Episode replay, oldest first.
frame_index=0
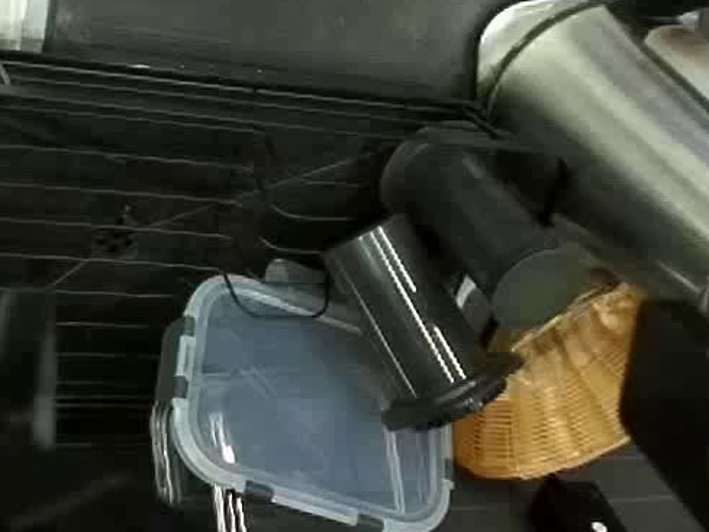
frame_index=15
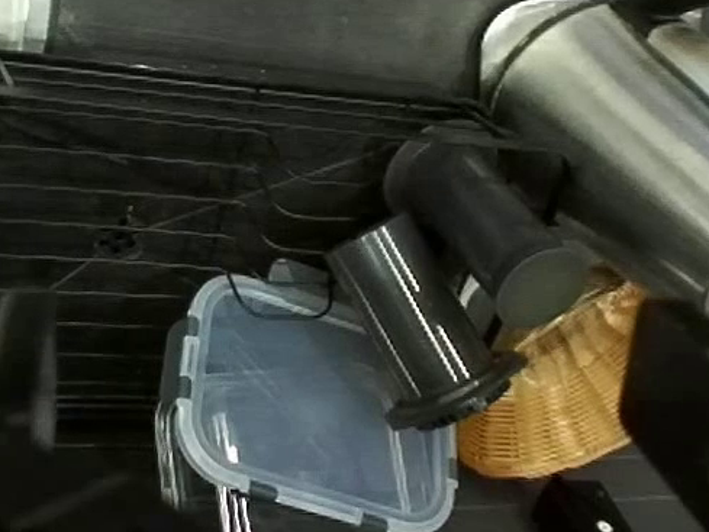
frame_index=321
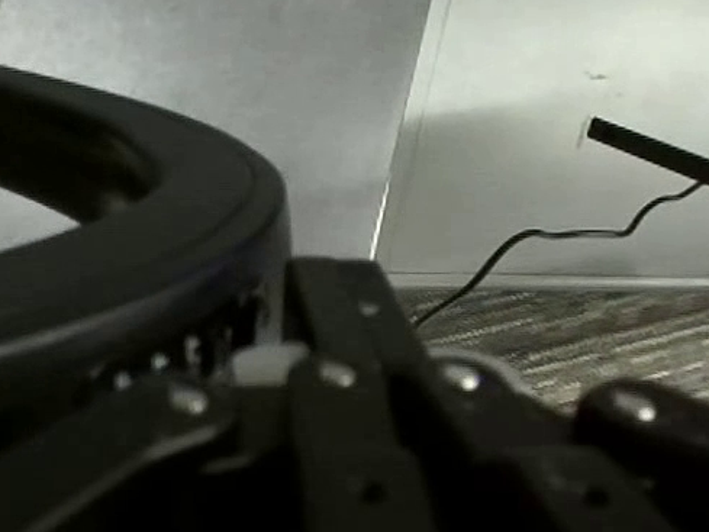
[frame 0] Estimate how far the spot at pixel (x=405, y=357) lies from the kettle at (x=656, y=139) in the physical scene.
I'd say 7.8 in.
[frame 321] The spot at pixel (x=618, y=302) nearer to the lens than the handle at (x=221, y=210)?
no
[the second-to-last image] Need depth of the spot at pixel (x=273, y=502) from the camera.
The spot at pixel (x=273, y=502) sits about 27.1 in away.
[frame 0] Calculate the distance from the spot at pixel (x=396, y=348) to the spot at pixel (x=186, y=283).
About 5.9 in.
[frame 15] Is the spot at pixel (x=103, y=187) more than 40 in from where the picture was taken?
no
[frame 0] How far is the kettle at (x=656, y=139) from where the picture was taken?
The kettle at (x=656, y=139) sits about 26.1 in away.
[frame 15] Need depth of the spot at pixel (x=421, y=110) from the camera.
29.2 in.
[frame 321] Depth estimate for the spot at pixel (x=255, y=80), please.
The spot at pixel (x=255, y=80) sits about 15.3 in away.
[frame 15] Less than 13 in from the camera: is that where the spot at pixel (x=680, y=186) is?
no
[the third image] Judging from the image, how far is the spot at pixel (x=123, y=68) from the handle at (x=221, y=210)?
The distance is about 7.4 in.
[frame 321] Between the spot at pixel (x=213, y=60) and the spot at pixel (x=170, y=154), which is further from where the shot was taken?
The spot at pixel (x=213, y=60) is the farther one.
